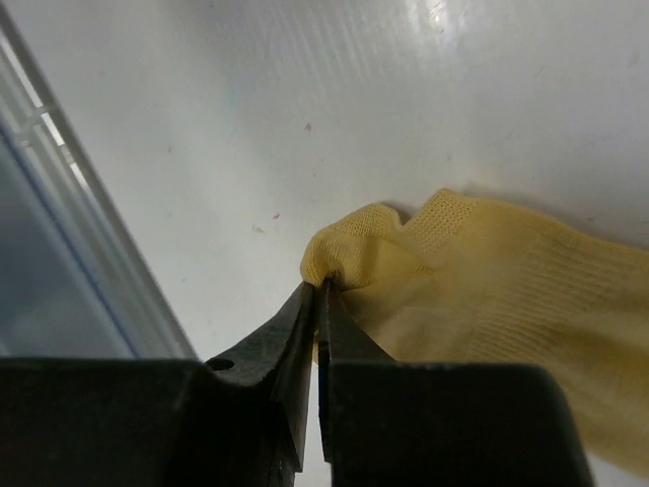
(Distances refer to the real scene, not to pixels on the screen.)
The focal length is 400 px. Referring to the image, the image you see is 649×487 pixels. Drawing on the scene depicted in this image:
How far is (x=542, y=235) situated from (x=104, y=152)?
0.219 meters

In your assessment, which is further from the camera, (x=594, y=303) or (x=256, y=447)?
(x=594, y=303)

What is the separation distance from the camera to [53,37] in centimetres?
19.8

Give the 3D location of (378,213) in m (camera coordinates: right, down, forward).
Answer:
(0.015, -0.009, 0.131)

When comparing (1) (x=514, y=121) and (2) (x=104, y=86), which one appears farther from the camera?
(2) (x=104, y=86)

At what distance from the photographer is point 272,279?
0.615 feet

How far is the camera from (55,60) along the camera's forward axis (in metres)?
0.205

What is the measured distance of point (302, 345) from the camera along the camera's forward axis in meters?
0.087

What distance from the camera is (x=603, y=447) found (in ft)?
0.405

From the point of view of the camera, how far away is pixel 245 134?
15.7cm

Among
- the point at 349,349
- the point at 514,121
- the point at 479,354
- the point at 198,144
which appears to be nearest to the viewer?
the point at 349,349

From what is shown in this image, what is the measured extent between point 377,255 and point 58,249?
280 millimetres

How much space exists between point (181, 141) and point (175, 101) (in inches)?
0.69

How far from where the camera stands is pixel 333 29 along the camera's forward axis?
120 millimetres

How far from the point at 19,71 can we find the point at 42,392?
271 millimetres

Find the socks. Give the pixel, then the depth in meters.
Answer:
(507, 304), 0.121 meters

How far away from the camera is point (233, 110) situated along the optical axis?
0.155 m

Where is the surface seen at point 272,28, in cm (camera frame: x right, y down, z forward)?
(-2.0, -7.0, 13.1)
